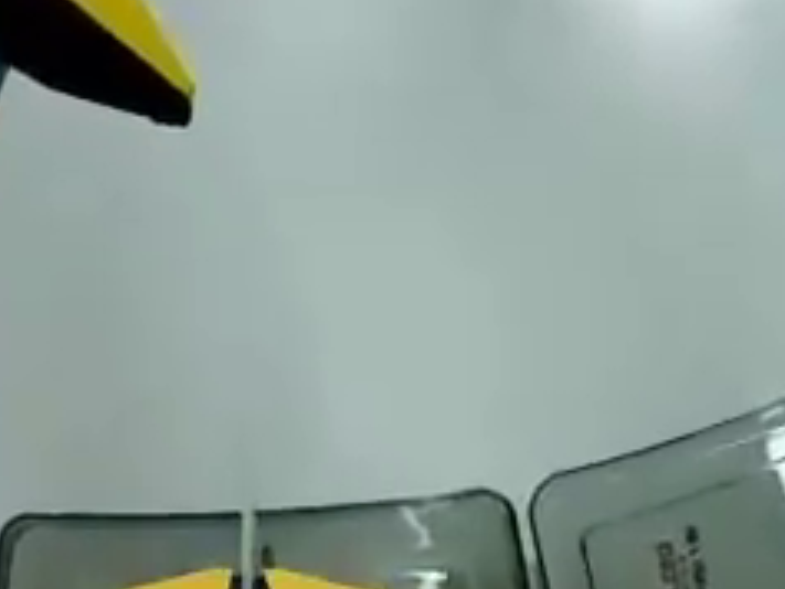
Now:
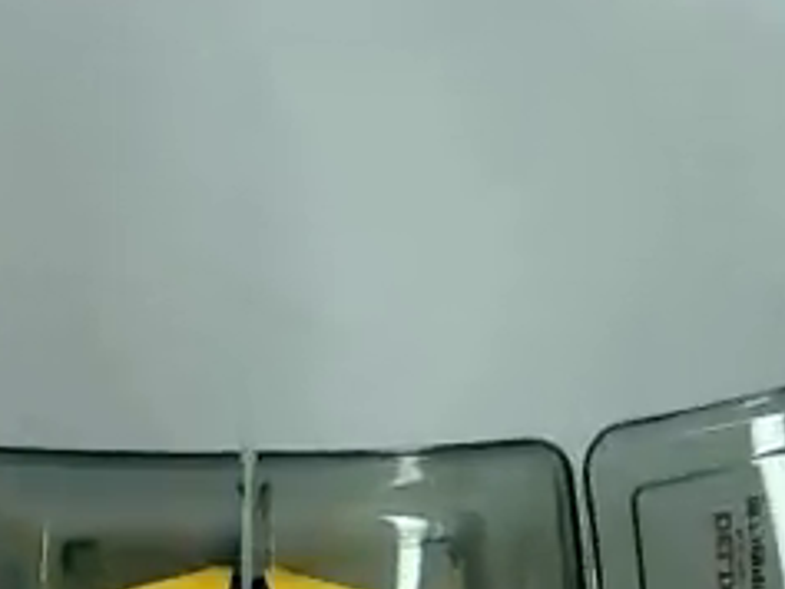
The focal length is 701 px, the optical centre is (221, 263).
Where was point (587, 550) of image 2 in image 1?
[536, 585]
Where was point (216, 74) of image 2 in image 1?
[224, 218]
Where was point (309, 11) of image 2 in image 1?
[304, 158]
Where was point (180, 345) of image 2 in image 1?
[196, 446]
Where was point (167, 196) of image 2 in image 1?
[183, 324]
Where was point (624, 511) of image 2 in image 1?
[572, 548]
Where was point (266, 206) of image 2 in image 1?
[268, 328]
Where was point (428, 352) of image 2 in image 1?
[410, 441]
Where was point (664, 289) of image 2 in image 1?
[627, 370]
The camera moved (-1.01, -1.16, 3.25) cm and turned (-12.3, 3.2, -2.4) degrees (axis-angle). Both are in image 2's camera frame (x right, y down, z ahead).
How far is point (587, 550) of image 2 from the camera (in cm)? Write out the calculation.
In image 1: (536, 585)
Lens distortion: too large to triangulate
Depth by eye ≈ 10.6 cm
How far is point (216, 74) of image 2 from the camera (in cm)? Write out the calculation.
In image 1: (224, 218)
Lens distortion: small
With the camera's turn undone = (224, 218) rotated by (12.3, -3.2, 2.4) degrees = (189, 62)
Parallax in x = 189 − 216 = -27 px
Pixels from centre = 189 − 221 = -32 px
Depth = (focal length × move right − pixels from centre × move ahead) ÷ parallax = (701 × (-1.01) − (-32) × 3.25) ÷ (-27) = (-708.01 − (-104)) ÷ (-27) = -604.01 ÷ (-27) = 22.4 cm
